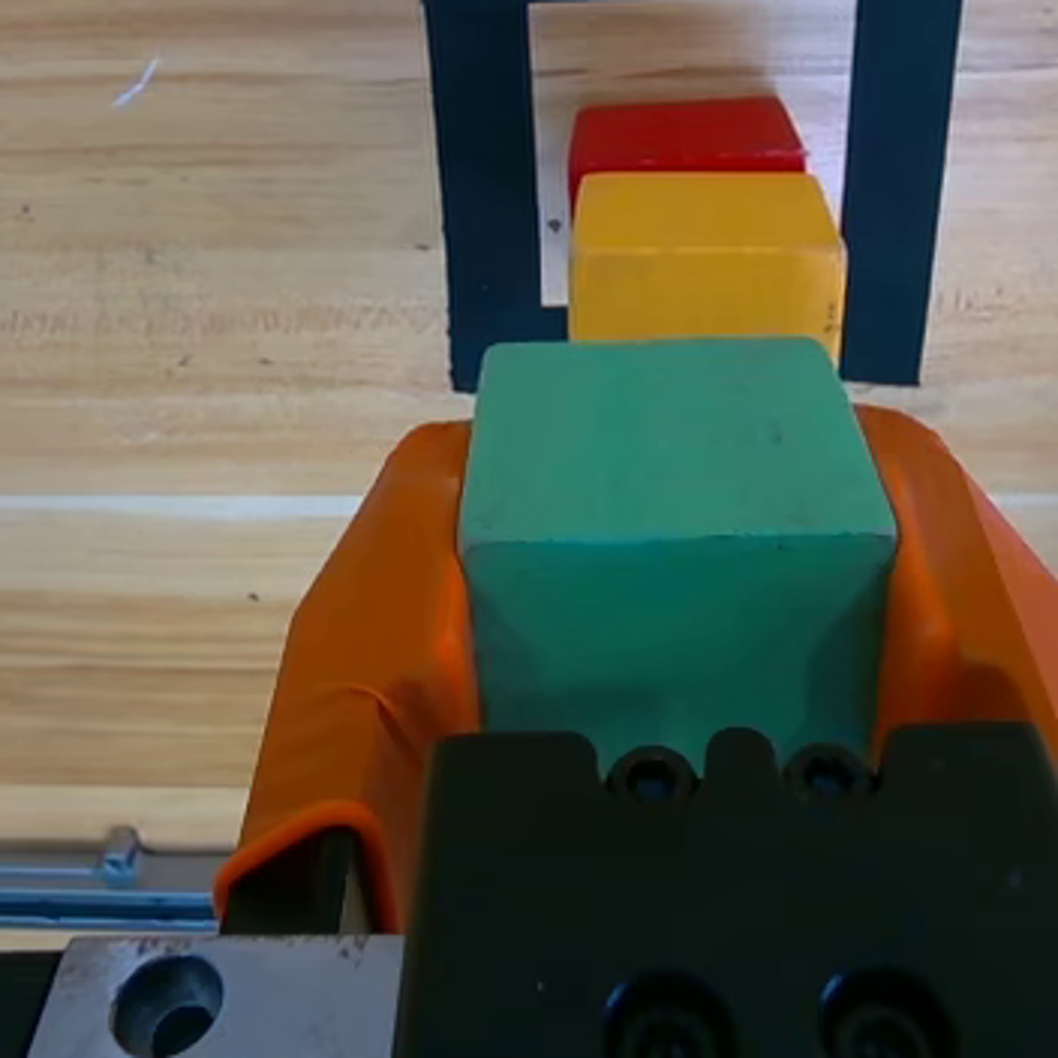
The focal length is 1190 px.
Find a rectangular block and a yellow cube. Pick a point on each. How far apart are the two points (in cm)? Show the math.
Rectangular block: at (680, 524), depth ≈ 11.4 cm
Yellow cube: at (680, 253), depth ≈ 16.3 cm
Offset across the image ≈ 3.2 cm
Depth offset = 16.3 - 11.4 = 4.9 cm
Distance = √(offset across the image² + depth offset²) = √(3.2² + 4.9²) = 5.9 cm
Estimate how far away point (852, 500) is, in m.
0.116
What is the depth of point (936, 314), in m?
0.250
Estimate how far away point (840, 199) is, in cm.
24.1
